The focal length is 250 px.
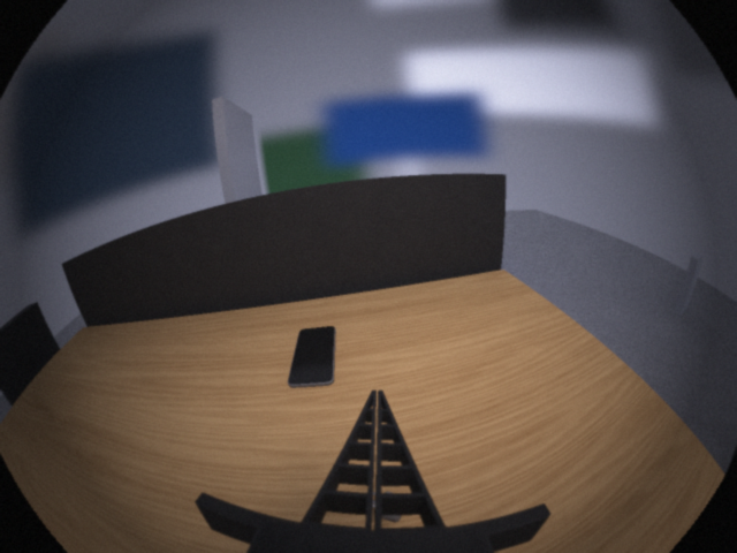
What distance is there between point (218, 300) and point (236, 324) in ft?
0.443

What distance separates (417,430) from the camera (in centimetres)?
26.8

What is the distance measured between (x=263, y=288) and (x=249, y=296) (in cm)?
4.8

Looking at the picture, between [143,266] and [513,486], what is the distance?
35.98 inches

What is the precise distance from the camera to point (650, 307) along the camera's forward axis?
3.898ft

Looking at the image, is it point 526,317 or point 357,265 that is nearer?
point 526,317

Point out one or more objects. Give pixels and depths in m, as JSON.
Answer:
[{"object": "phone", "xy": [313, 358], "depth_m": 0.400}]

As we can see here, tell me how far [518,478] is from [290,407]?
0.307 metres

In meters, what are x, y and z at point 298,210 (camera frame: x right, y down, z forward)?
(-0.159, -0.151, 0.550)

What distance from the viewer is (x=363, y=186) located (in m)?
0.549

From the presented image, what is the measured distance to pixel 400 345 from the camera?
426mm

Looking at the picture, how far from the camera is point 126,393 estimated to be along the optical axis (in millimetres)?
300

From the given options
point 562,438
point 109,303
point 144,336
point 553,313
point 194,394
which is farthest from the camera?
point 109,303

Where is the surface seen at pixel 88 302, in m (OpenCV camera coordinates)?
(-1.049, 0.097, 0.525)

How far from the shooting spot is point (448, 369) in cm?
35.8

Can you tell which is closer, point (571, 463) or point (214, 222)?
point (571, 463)

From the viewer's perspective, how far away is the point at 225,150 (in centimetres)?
88.6

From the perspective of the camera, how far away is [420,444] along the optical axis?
9.80 inches
